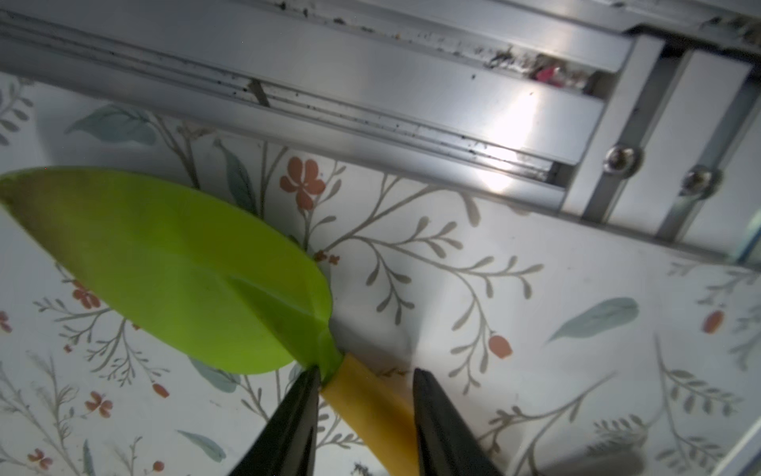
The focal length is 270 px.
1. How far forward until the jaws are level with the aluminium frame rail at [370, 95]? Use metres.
0.038
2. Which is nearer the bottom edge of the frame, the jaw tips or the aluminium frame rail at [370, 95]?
the jaw tips
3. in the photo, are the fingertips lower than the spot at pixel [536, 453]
no
